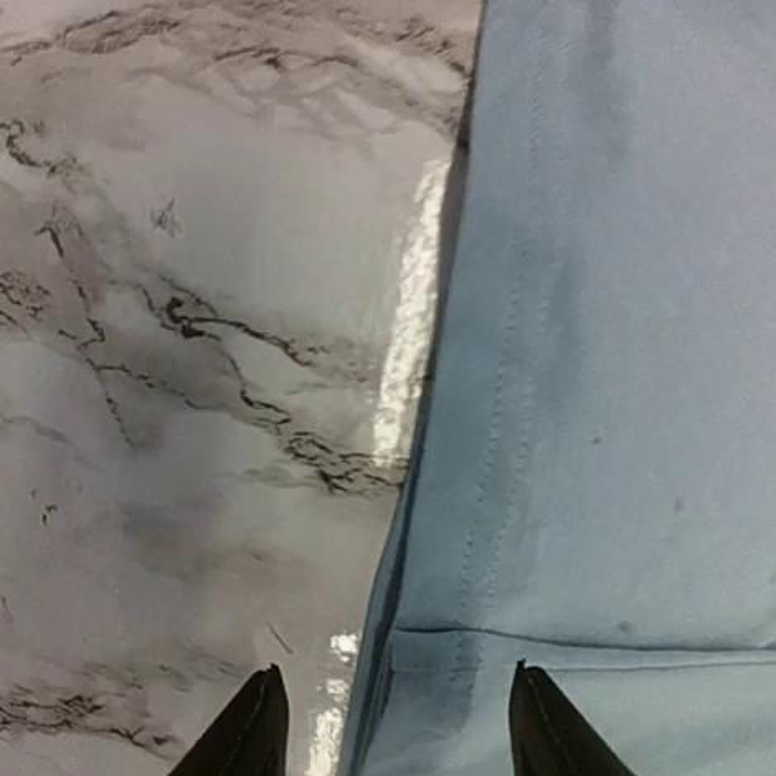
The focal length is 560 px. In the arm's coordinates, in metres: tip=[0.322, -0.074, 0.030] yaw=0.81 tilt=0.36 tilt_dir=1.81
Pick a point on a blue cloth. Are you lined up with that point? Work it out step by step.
Blue cloth: at (656, 507)
Where the gripper would land: (375, 629)
Offset right in the image ~ 0.073 m
Offset up in the image ~ 0.022 m
Image right, in the arm's axes = (cos(yaw), sin(yaw)) = (cos(0.81), sin(0.81)) = (0.689, 0.724)
Image up, in the arm's axes = (-sin(yaw), cos(yaw)) = (-0.724, 0.689)
Move = offset right * image right + offset up * image up = 0.073 * (0.689, 0.724) + 0.022 * (-0.724, 0.689) = (0.034, 0.068) m
Target = tip + move = (0.322, -0.074) + (0.034, 0.068) = (0.356, -0.006) m
Distance to move = sqrt(0.034**2 + 0.068**2) = 0.076 m
Lined up (within 0.02 m)? 0.076 >= 0.02, so no
